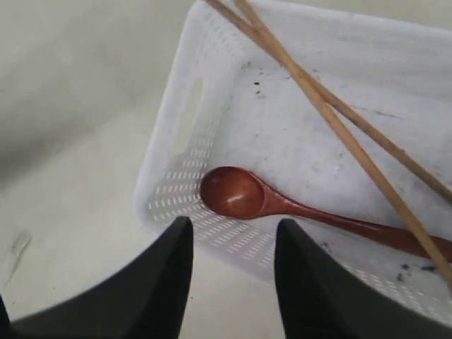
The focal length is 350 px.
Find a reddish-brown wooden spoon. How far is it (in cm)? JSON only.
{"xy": [240, 191], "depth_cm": 26.6}
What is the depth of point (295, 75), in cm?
27.6
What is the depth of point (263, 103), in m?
0.282
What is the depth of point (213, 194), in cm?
27.1
